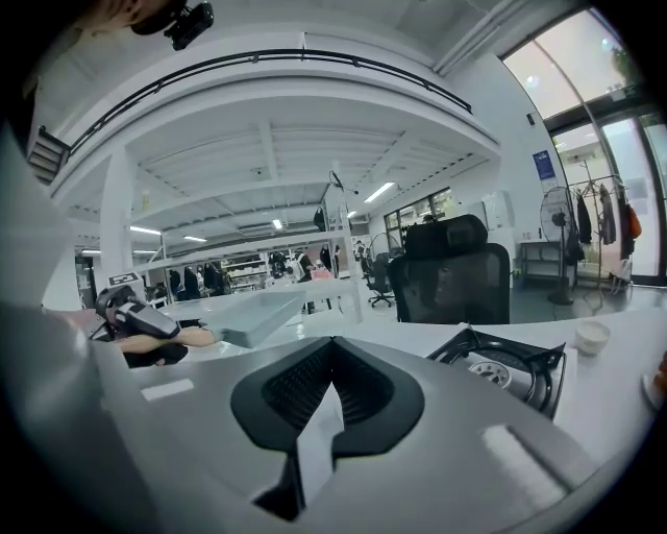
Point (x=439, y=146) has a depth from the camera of 214 centimetres.
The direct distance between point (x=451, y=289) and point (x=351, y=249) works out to 71 centimetres.
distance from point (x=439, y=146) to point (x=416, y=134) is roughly 99 centimetres
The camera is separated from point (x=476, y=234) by 51 centimetres.
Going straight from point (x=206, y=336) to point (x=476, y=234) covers 87 centimetres.
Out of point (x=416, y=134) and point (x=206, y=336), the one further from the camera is point (x=416, y=134).
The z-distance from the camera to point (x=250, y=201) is 125 centimetres.
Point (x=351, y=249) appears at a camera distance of 114 centimetres.
